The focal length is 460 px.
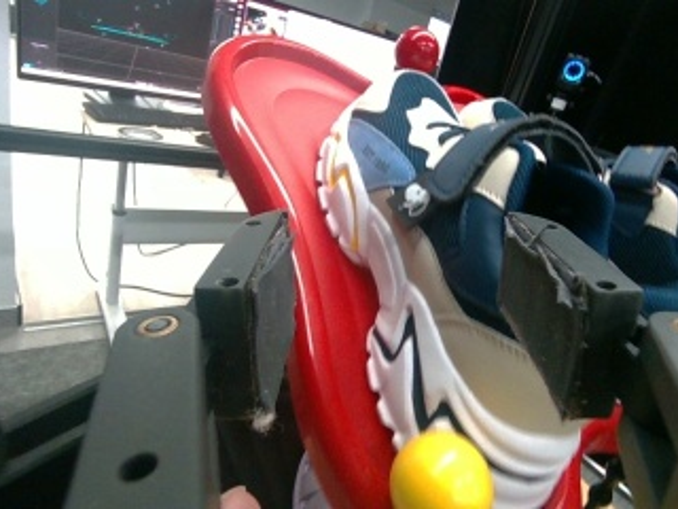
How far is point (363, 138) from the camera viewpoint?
0.730ft

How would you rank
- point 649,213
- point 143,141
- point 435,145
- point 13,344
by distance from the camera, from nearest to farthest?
point 435,145 → point 649,213 → point 143,141 → point 13,344

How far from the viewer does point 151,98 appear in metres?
1.516

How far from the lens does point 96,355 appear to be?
1.524 metres

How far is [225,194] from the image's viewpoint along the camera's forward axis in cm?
199.9

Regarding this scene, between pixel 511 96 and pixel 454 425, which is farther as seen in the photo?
pixel 511 96

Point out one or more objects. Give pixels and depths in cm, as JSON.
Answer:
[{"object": "red ball", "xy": [418, 49], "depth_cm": 31.1}]

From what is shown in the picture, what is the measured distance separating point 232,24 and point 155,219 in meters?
0.725

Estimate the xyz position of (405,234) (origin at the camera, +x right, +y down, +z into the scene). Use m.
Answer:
(0.027, -0.008, 0.184)

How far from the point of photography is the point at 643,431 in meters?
0.069

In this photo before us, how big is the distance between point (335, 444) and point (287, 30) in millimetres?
1735

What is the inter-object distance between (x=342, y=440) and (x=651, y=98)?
153.5 centimetres

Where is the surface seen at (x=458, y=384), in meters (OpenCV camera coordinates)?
(0.043, 0.046, 0.160)

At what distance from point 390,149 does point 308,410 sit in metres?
0.119

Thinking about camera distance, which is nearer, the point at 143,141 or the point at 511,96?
the point at 143,141

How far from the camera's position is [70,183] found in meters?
1.716

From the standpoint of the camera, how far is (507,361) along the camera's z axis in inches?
6.05

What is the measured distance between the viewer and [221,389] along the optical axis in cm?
8.3
